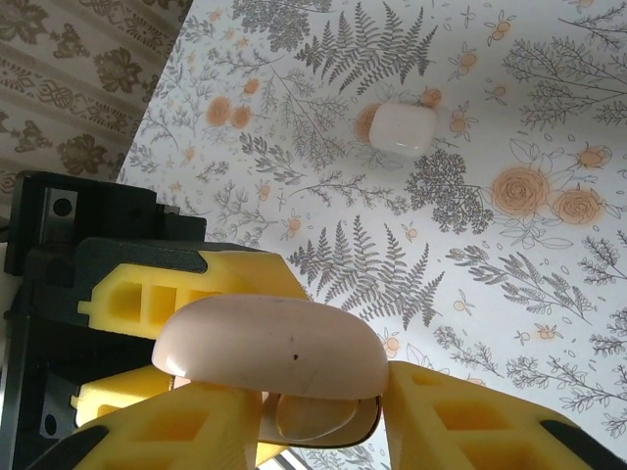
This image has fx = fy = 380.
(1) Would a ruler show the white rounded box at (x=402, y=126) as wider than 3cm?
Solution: Yes
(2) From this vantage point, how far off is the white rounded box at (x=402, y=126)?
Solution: 34.0cm
